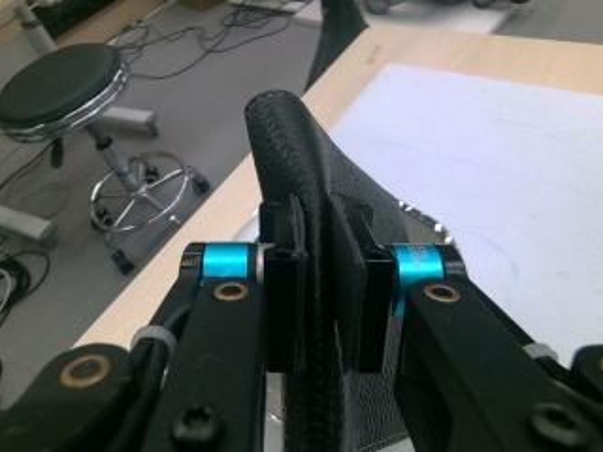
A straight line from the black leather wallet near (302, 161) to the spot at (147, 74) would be 81 in long.
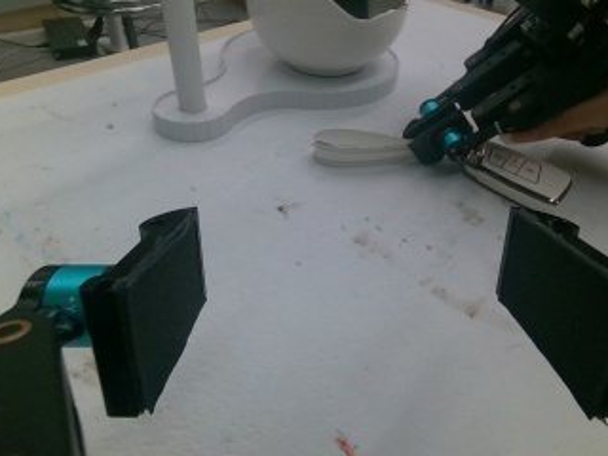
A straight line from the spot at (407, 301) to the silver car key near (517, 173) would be 5 in long.
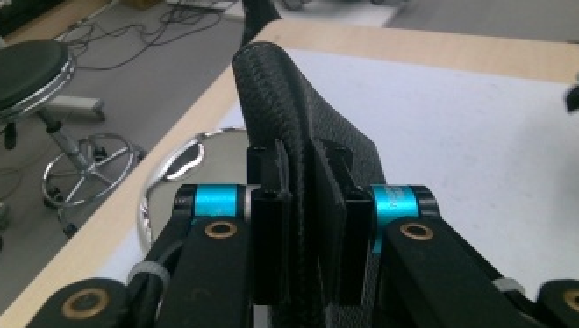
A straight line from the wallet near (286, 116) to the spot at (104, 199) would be 51 in long.
